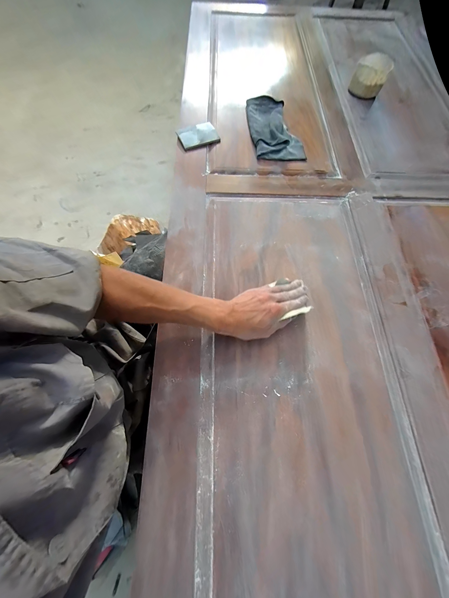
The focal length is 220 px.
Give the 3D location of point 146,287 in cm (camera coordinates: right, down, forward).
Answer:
(-11.0, -1.7, 30.6)

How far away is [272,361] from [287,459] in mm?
142

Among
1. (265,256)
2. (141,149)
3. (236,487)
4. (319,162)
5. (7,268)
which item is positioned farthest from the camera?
(141,149)

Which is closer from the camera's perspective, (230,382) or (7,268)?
(7,268)

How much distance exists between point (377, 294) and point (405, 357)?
12.2cm

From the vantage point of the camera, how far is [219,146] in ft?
1.83

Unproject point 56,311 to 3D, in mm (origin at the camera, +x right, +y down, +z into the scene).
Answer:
(-168, 13, 216)

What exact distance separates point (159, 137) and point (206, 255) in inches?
42.14

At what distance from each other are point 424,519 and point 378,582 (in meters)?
0.10

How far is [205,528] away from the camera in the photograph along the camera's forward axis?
292 mm

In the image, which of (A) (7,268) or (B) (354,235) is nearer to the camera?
(A) (7,268)

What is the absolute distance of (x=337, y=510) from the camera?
302 mm

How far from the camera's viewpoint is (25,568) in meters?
0.12

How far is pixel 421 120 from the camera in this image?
0.63 m

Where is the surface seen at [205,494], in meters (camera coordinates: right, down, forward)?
(-0.027, 0.278, 0.307)

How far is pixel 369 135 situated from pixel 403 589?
0.90m

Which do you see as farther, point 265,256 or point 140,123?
point 140,123

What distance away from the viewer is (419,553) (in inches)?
11.34

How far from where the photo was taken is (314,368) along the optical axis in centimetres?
37.1

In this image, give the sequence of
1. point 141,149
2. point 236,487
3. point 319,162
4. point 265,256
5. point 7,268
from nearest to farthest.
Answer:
point 7,268 → point 236,487 → point 265,256 → point 319,162 → point 141,149

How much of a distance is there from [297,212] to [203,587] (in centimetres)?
62.7

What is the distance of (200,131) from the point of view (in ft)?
1.85

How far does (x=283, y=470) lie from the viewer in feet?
1.04
